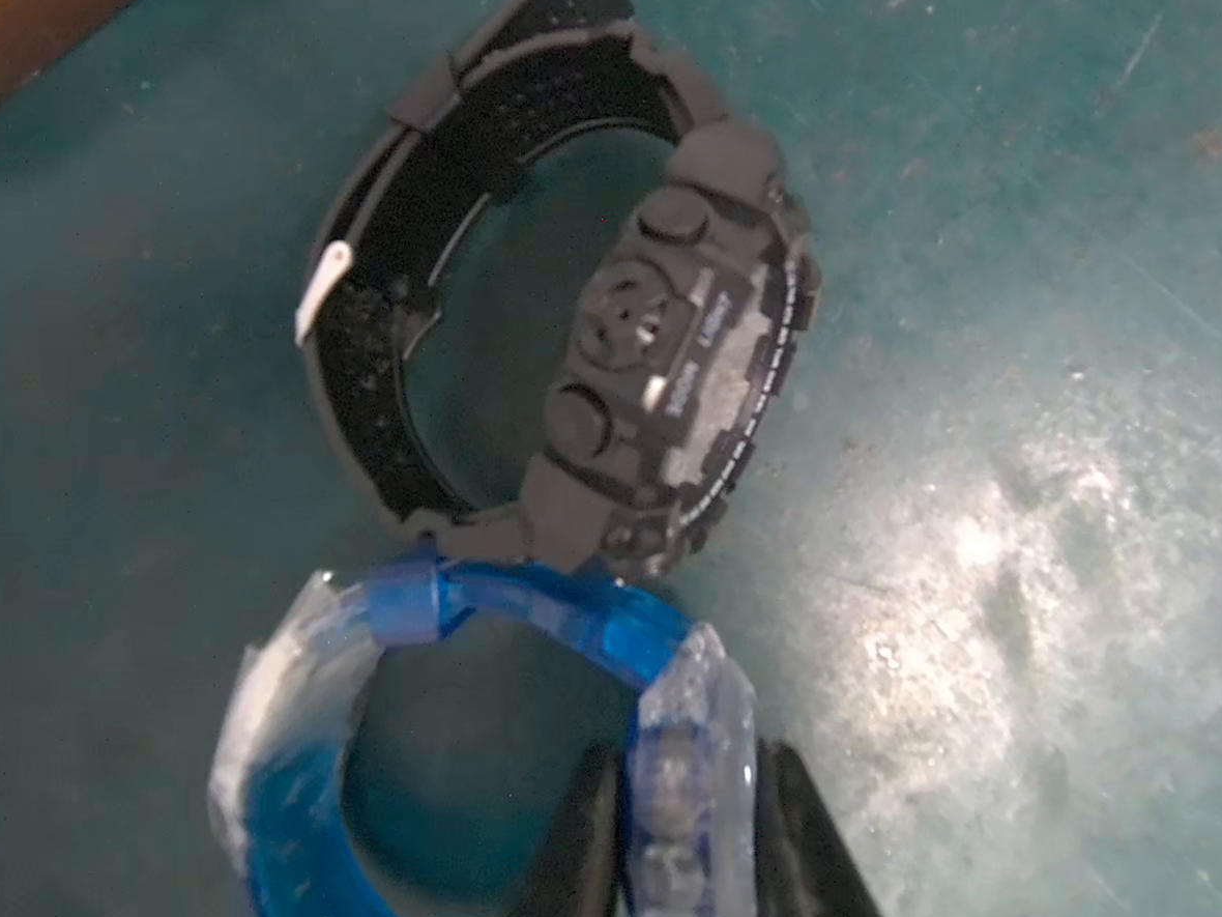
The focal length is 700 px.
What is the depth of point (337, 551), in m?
0.117
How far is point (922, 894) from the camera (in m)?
0.115
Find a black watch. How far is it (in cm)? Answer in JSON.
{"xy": [697, 299], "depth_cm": 7.4}
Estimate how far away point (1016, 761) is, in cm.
11.7
